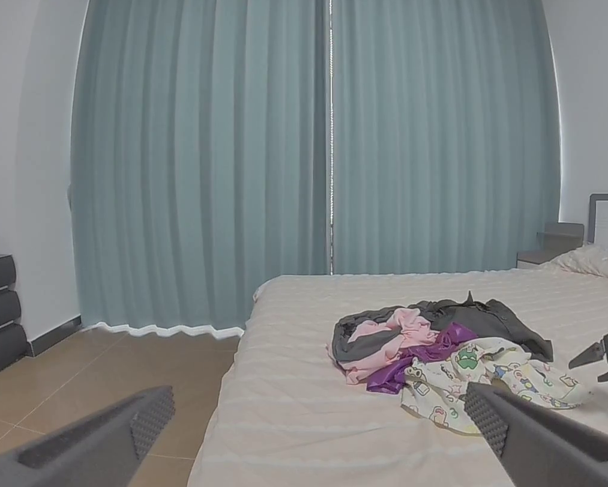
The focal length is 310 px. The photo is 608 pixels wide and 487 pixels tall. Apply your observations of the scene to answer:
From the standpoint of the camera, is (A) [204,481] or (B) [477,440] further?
(B) [477,440]

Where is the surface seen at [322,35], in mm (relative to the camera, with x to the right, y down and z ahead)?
(102, -1234, 1629)

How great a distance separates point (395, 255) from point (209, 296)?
1150 mm

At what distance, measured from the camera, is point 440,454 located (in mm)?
356

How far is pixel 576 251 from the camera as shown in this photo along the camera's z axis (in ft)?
4.608

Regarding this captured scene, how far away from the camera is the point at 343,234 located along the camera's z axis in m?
1.780

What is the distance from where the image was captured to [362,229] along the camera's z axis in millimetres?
1781

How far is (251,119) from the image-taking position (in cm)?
168.7

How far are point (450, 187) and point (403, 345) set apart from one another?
1.494 metres

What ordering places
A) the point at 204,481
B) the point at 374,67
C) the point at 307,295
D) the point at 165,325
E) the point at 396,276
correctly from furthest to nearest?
the point at 165,325, the point at 374,67, the point at 396,276, the point at 307,295, the point at 204,481

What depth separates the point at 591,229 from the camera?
151.6 cm

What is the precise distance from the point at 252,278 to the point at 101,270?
0.986m

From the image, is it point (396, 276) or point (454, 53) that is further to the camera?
point (454, 53)

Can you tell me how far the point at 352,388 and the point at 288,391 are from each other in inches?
4.72

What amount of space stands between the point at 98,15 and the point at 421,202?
2.450 m

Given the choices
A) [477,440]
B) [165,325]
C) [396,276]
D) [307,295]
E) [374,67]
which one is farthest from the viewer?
[165,325]

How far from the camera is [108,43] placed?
1.583 m

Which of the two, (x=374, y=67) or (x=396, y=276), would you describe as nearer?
(x=396, y=276)

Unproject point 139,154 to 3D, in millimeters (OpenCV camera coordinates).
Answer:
(-985, -524, 1696)

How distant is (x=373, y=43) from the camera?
1649 millimetres

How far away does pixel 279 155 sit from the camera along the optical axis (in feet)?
5.624

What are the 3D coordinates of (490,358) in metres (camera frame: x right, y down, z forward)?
(0.353, 0.222, 0.517)

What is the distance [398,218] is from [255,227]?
839 millimetres
